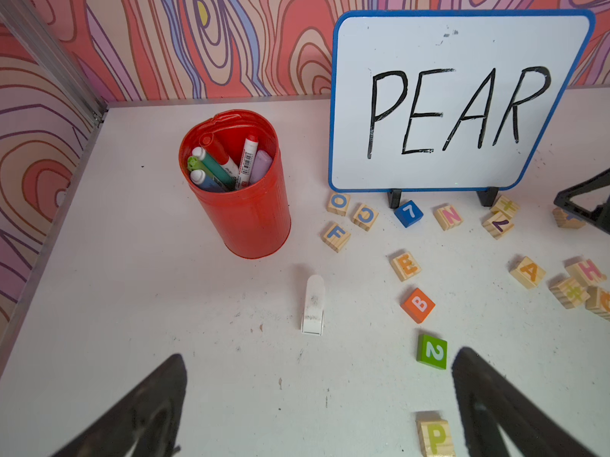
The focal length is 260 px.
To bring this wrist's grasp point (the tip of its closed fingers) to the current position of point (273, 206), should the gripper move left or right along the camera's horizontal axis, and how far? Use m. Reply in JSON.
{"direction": "left", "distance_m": 0.037}

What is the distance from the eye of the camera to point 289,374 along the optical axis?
0.307 metres

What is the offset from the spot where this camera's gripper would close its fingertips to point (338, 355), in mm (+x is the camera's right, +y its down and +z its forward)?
(40, 96, 219)

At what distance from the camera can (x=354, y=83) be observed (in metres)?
0.318

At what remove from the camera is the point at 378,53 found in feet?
0.983

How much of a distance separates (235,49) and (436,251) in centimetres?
48.1

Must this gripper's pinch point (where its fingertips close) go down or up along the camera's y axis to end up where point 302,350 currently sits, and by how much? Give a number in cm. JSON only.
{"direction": "down", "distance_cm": 9.1}

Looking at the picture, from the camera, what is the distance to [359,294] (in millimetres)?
348

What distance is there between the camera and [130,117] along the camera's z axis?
19.59 inches

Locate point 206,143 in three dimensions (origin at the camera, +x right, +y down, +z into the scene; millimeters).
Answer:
(-105, -85, 274)

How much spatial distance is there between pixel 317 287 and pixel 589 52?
2.394 ft

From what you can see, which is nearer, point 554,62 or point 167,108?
point 554,62

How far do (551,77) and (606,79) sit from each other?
18.00 inches

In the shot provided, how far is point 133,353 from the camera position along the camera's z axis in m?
0.317

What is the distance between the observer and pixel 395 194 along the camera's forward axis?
15.43 inches

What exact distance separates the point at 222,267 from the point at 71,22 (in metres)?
0.464

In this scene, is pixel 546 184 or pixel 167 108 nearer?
pixel 546 184

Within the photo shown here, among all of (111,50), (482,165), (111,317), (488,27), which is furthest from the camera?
(111,50)

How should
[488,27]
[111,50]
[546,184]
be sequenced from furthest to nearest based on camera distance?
[111,50] > [546,184] > [488,27]

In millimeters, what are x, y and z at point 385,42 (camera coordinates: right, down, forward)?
(94, -203, 294)

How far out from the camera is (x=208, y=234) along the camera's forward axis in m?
0.387

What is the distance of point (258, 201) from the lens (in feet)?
0.846

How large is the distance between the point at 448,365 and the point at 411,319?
0.061 m

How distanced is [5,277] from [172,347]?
28.4cm

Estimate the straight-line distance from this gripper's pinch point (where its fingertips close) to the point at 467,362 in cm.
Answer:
5.4

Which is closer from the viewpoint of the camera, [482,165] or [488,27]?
[488,27]

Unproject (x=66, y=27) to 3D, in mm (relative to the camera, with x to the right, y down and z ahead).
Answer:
(-399, -317, 430)
